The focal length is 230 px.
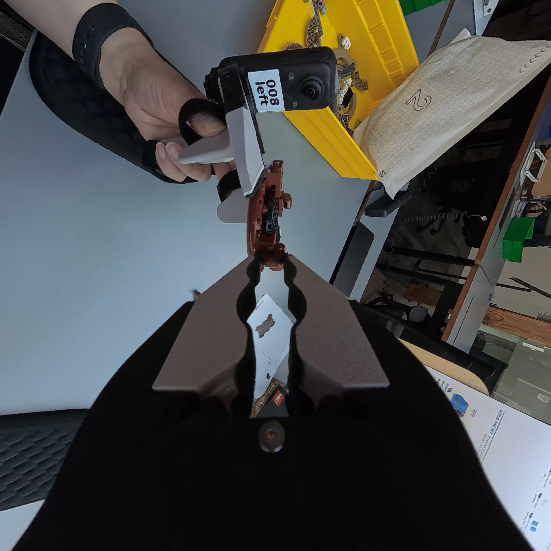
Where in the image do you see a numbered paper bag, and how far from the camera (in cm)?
(432, 104), 38.4 cm

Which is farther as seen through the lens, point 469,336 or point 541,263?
point 541,263

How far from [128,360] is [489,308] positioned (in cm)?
290.2

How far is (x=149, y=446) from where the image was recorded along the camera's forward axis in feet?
0.160

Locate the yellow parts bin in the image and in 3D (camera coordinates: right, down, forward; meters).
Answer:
(343,59), at (0.126, -0.403, 0.432)

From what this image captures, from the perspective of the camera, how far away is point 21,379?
286 millimetres

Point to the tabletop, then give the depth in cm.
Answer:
(89, 268), 29.8 cm

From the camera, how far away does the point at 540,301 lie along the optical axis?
3.216 m

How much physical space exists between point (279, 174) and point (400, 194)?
583 millimetres

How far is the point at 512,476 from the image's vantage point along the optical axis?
1.240ft

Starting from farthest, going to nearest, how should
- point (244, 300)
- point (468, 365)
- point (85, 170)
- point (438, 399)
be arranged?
point (468, 365)
point (85, 170)
point (244, 300)
point (438, 399)

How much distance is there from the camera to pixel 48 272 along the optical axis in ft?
0.905

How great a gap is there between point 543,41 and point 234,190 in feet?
1.521

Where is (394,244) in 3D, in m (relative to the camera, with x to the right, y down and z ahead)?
(1.168, -0.306, 2.275)

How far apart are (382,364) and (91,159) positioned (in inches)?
14.19

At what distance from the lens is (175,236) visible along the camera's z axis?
35.0cm

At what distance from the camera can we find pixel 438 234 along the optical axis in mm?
2883

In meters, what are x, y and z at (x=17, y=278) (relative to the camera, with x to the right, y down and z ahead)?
(-0.292, 0.003, 0.262)

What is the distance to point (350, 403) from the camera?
0.203 ft

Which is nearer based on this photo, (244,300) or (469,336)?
(244,300)
